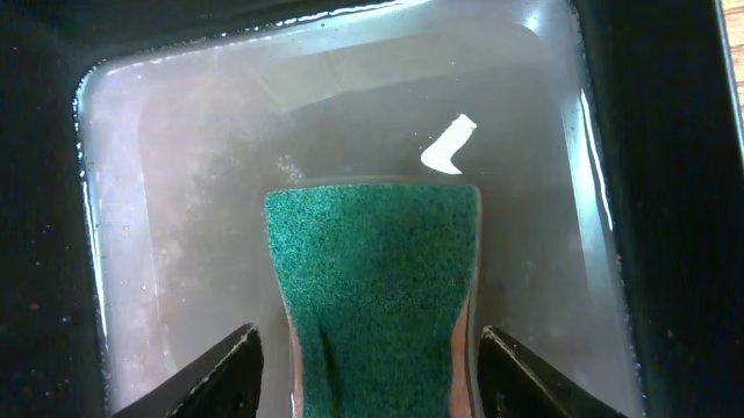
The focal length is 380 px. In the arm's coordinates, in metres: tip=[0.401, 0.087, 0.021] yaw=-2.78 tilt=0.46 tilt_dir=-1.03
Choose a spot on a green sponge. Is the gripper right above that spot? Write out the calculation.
Green sponge: pixel (373, 243)
Spot straight below the gripper: (367, 345)
Offset right in the picture ≈ 0.002 m
Offset up in the picture ≈ 0.026 m
Picture right, in the arm's axes = (cos(yaw), sin(yaw)) = (cos(-2.78), sin(-2.78)) = (-0.935, -0.354)
Picture up, in the arm's axes = (-sin(yaw), cos(yaw)) = (0.354, -0.935)
Move = offset right * picture right + offset up * picture up = 0.002 * (-0.935, -0.354) + 0.026 * (0.354, -0.935) = (0.007, -0.025) m
Goal = tip + move = (0.401, 0.087) + (0.007, -0.025) = (0.408, 0.062) m
Distance to move = sqrt(0.007^2 + (-0.025)^2) = 0.026 m
Lined up (within 0.02 m)? 0.026 >= 0.02, so no
